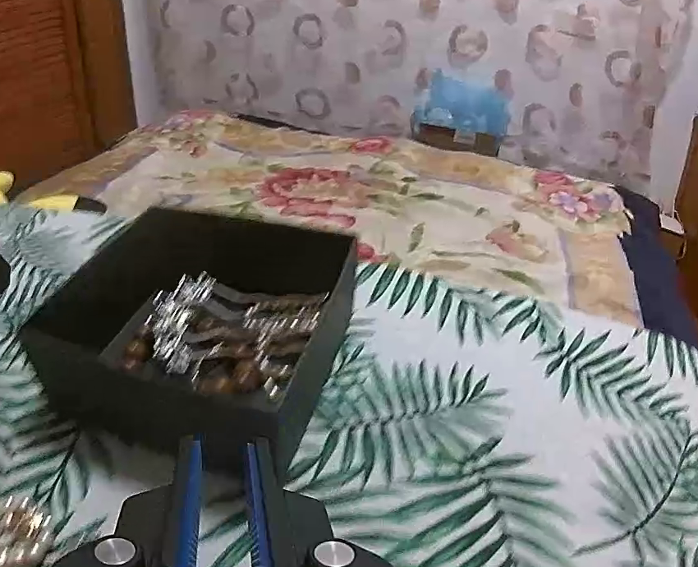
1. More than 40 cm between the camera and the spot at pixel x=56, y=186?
yep
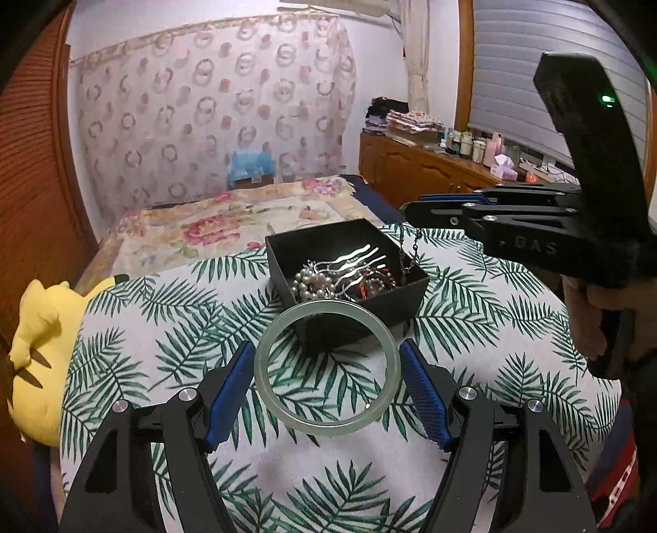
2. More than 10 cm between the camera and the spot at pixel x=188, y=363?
yep
